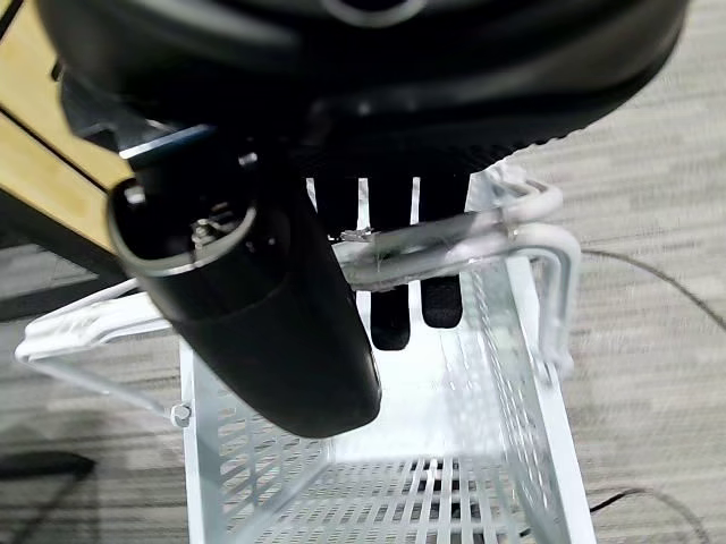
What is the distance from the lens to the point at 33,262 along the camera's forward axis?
102.1 cm

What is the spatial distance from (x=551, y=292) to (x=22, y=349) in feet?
0.879

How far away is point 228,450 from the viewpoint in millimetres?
274

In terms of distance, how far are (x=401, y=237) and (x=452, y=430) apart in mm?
416

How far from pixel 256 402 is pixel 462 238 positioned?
0.255 feet

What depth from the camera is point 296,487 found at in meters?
0.346

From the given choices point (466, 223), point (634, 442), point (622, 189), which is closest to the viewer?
point (466, 223)

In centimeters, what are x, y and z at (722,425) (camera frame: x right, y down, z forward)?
(55.9, 22.2, 52.5)

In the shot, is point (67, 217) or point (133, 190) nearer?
point (133, 190)

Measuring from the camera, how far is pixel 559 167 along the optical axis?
76.1 centimetres

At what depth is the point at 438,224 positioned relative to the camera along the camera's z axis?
0.100 meters

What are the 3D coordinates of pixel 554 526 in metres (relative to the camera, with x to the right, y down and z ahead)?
(0.108, 0.137, 0.193)

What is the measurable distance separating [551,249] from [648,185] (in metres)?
0.798

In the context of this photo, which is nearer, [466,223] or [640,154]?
[466,223]

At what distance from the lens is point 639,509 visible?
508 mm

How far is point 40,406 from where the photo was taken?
0.812 meters

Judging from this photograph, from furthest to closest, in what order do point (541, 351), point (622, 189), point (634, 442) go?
point (622, 189)
point (634, 442)
point (541, 351)

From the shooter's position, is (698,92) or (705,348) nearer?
(705,348)

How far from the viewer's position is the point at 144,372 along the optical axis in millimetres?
789

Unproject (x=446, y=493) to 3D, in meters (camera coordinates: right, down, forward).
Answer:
(0.079, 0.198, 0.324)

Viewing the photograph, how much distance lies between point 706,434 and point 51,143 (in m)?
1.172

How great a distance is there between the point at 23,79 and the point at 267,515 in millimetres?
762

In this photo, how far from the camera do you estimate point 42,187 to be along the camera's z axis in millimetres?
563
